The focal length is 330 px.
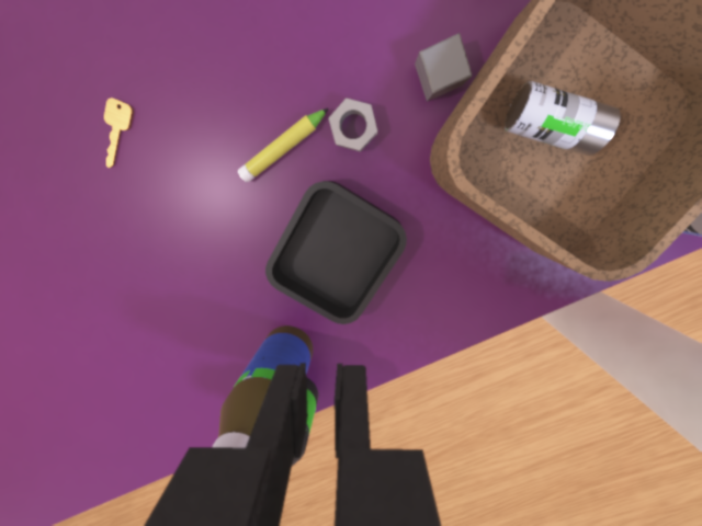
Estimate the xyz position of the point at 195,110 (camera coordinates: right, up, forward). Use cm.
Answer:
(-12.4, 12.2, 26.1)

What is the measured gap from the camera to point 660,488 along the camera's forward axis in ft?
3.43

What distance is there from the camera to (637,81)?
23.3cm

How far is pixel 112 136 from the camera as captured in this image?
267 mm

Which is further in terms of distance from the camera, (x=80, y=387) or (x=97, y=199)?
(x=80, y=387)

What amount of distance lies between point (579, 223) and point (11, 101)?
47.2cm

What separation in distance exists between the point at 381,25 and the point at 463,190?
0.14 m

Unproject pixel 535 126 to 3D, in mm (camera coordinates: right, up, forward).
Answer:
(124, 92, 220)

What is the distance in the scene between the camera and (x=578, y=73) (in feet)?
0.77

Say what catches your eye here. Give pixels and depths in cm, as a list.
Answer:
- bin [609,186]: 25.3 cm
- nut [342,114]: 23.9 cm
- battery [562,118]: 21.4 cm
- cube [443,67]: 21.7 cm
- tray [336,252]: 28.1 cm
- marker [281,146]: 25.2 cm

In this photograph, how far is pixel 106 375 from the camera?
1.092 ft

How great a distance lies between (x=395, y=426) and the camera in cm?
104.8

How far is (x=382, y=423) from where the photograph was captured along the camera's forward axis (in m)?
1.05

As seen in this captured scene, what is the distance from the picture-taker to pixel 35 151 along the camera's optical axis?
278mm

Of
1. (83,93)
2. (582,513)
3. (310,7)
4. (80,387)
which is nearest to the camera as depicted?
(310,7)

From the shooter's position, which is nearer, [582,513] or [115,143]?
[115,143]

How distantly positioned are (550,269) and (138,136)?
14.15 inches

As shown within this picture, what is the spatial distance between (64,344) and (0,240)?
0.366 feet
